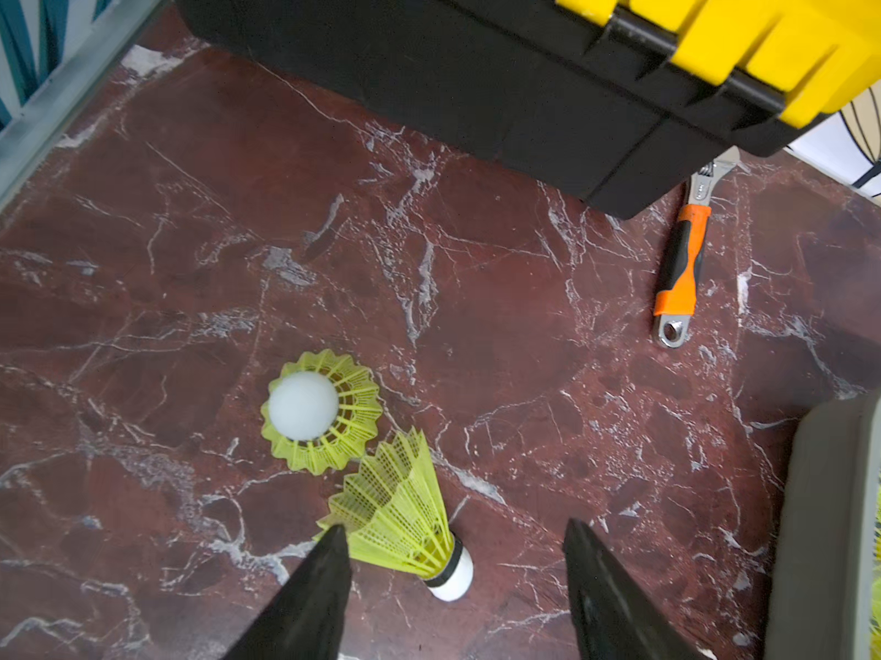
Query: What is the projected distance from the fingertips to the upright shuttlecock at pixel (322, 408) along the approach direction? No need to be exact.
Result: 55 millimeters
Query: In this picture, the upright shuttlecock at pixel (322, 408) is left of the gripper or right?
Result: Left
